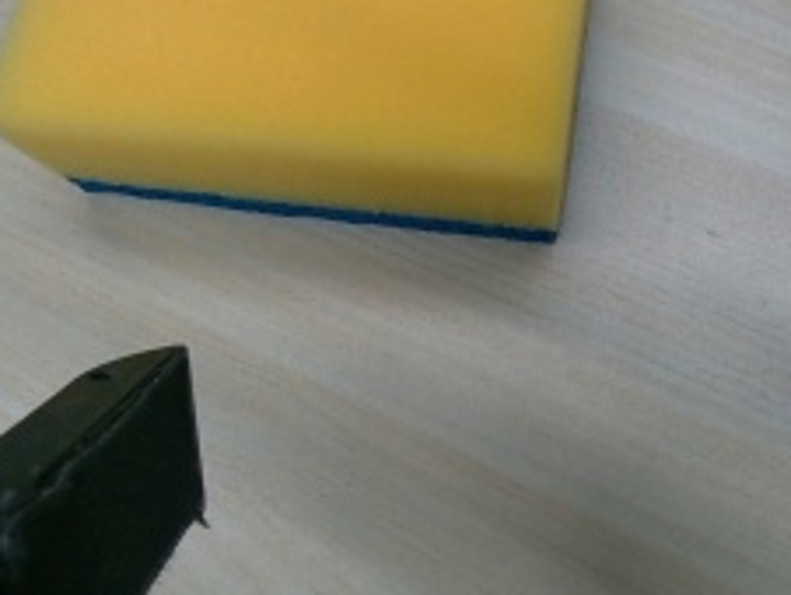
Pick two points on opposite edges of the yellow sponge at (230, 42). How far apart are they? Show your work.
Physical size ≈ 10.7 cm
Opposite edges: (13, 21), (574, 77)
Apparent size = √((574 - 13)² + (77 - 21)²) = 564 px
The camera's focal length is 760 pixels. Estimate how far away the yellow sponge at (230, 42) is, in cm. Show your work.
Depth = focal length · physical size / apparent size = 760 · 10.7 / 564 = 14.4 cm
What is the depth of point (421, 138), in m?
0.131
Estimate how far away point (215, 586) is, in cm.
15.2
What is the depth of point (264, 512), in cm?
15.4
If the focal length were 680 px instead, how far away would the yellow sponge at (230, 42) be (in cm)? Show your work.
Depth = focal length · physical size / apparent size = 680 · 10.7 / 564 = 12.9 cm
